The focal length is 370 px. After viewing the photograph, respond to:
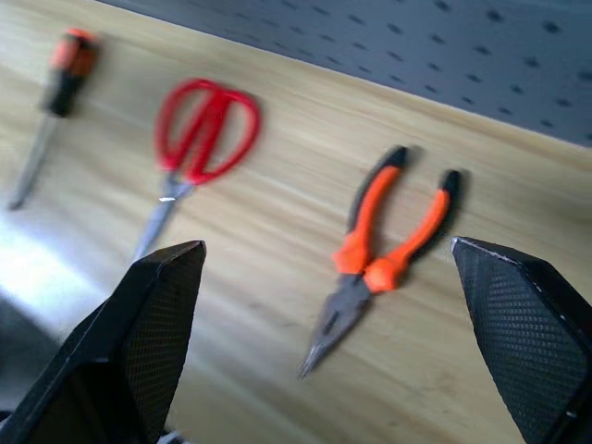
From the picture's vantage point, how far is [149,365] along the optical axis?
6.7 centimetres

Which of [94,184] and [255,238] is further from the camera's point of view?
[94,184]

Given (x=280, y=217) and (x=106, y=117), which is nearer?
(x=280, y=217)

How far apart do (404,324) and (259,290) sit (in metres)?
0.100

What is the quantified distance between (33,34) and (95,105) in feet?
0.449

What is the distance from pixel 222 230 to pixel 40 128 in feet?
0.751

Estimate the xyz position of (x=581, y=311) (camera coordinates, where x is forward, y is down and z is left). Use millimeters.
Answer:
(63, 16, -51)

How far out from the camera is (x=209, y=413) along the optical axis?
0.818 feet

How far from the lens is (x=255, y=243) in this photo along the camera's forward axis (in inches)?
10.51

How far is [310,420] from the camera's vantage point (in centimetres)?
23.1

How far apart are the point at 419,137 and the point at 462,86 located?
41 mm

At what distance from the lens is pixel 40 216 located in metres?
0.327

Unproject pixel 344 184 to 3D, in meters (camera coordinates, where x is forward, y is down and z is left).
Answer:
(0.259, -0.026, -0.038)

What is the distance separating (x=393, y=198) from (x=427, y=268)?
0.169 ft

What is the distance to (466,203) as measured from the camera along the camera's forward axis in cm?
23.4

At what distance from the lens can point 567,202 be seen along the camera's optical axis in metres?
0.219

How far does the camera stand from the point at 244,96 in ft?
0.953

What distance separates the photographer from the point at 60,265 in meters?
0.310

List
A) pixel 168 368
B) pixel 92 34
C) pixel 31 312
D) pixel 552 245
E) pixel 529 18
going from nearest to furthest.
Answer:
pixel 168 368, pixel 529 18, pixel 552 245, pixel 31 312, pixel 92 34

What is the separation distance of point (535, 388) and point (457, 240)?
4.1 cm

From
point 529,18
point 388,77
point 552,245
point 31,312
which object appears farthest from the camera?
point 31,312

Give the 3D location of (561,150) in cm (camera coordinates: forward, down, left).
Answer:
(22.7, -4.5, -17.1)

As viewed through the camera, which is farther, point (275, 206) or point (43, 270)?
point (43, 270)
